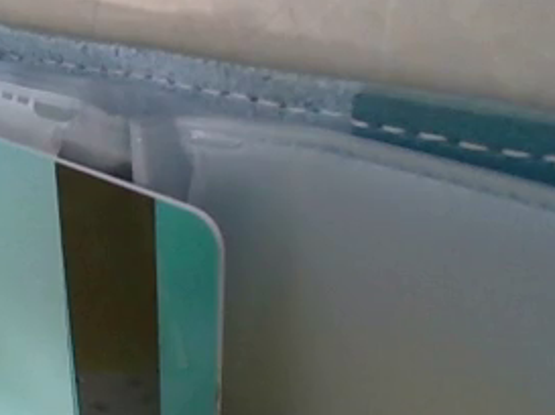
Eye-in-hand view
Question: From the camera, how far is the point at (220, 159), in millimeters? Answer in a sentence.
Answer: The range from the camera to the point at (220, 159) is 75 mm.

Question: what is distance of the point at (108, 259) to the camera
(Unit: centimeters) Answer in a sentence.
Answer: In camera coordinates, the point at (108, 259) has a depth of 8.0 cm.

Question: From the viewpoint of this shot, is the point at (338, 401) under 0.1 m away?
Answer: yep

